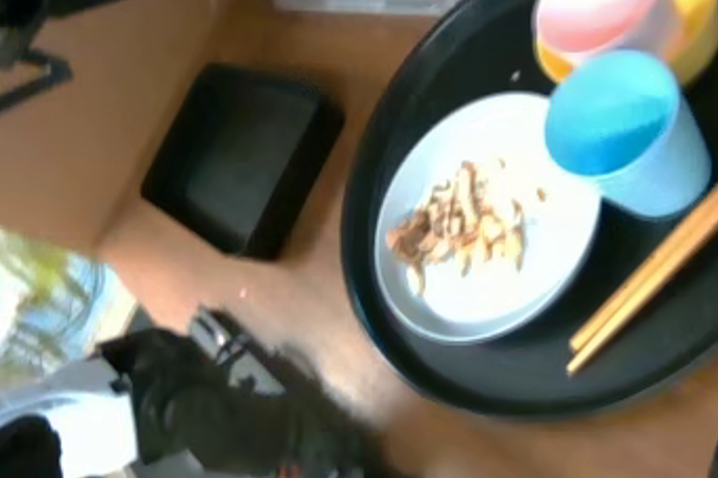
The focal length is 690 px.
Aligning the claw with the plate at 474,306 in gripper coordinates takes 6 centimeters to the right and 19 centimeters down.
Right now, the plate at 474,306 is 38 centimeters from the gripper tips.
